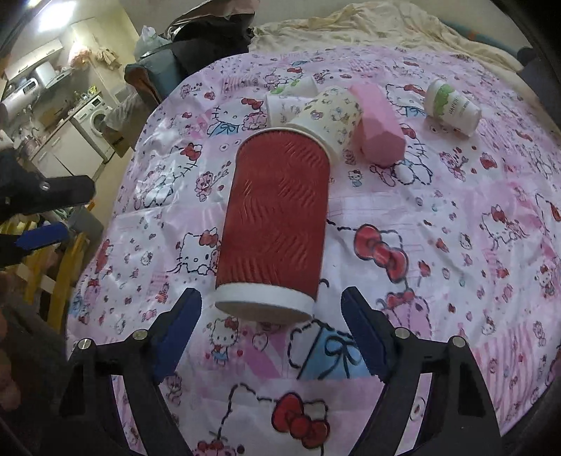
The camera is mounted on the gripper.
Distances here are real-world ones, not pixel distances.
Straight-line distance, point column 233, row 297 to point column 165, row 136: 37.8 cm.
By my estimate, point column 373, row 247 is 16.3 cm from the camera.
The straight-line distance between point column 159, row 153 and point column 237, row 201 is 30.2 cm.
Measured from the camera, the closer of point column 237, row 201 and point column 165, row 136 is point column 237, row 201.
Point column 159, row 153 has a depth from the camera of 33.9 cm.
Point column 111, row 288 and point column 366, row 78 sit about 57.1 cm from each other.
